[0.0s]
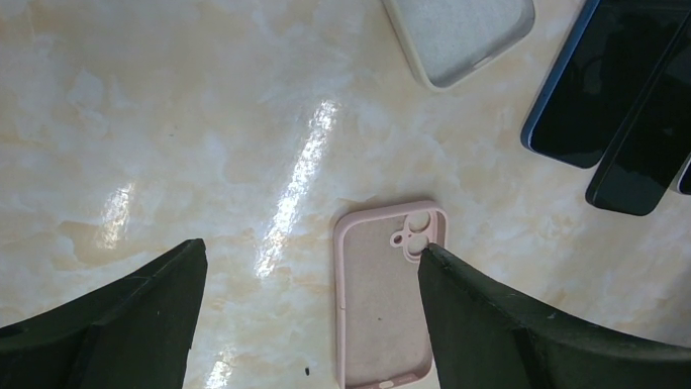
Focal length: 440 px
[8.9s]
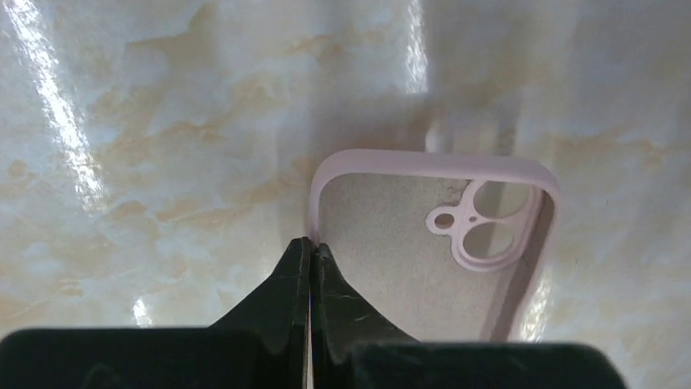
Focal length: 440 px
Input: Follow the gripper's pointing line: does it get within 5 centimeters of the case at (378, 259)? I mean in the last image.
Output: yes
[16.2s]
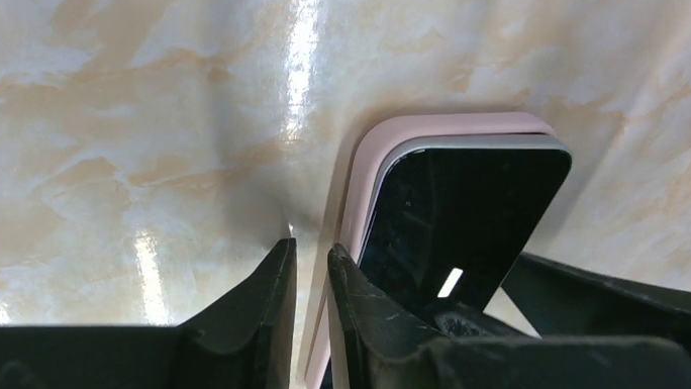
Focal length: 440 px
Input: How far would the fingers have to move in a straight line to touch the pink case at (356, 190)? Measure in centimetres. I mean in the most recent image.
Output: 2.9 centimeters
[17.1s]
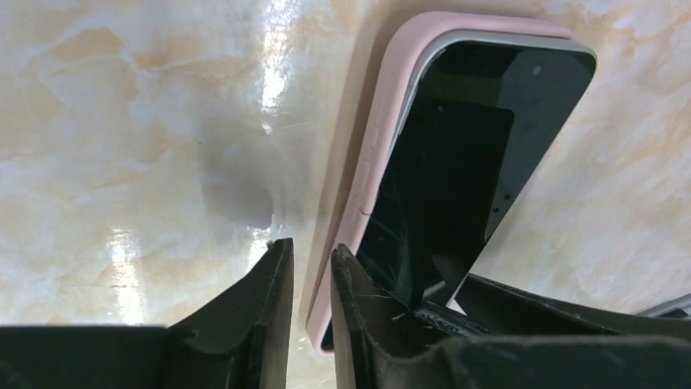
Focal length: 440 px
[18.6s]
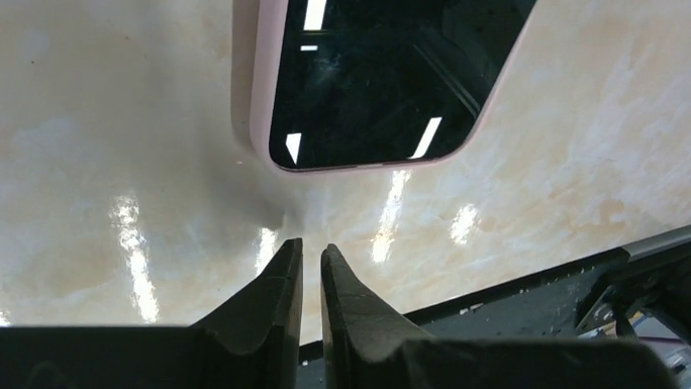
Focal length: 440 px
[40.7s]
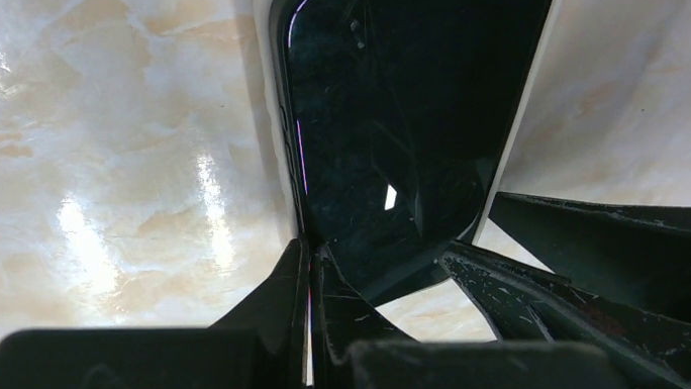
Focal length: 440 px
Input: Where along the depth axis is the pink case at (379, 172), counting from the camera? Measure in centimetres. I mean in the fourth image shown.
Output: 13.9 centimeters
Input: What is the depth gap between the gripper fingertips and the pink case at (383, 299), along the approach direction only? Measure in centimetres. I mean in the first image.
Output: 6.2 centimeters
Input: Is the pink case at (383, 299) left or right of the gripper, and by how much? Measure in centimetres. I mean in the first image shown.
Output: right 5.2 centimeters
